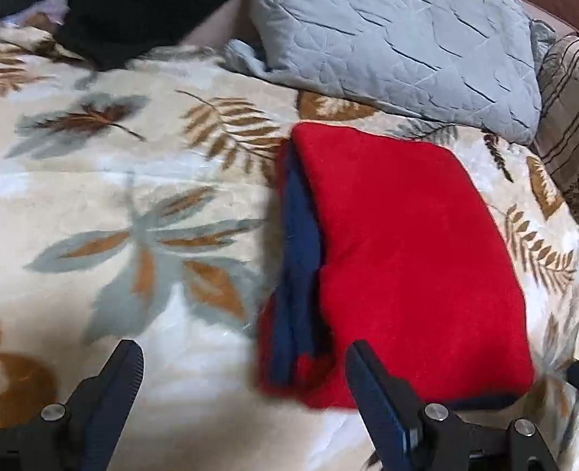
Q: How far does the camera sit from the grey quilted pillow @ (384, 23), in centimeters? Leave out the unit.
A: 38.1
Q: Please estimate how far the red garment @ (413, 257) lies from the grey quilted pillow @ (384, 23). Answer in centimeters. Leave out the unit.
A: 35.2
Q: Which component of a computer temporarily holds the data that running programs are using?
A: Random-access memory (RAM)
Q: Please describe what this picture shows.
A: A folded red and navy cloth item lies on cream bedding printed with leaves, with a pale grey quilted item behind it and dark gripper fingers in the foreground.
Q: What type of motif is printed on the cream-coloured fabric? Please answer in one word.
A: Leaves
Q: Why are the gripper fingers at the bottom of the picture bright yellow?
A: They are black, not yellow.
